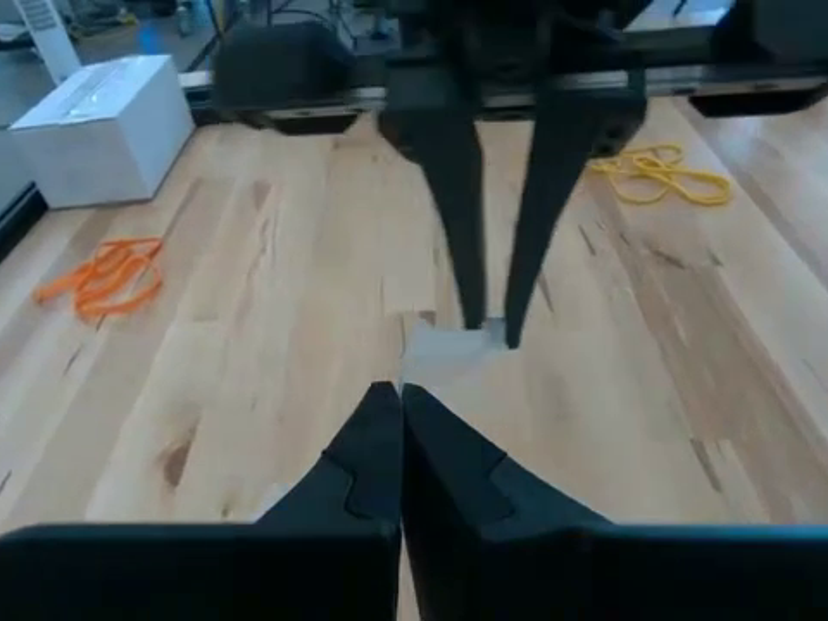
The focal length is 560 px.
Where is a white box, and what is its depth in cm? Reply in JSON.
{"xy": [99, 138], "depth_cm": 46.5}
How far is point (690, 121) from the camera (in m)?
0.471
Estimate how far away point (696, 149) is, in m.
0.439
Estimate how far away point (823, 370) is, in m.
0.276
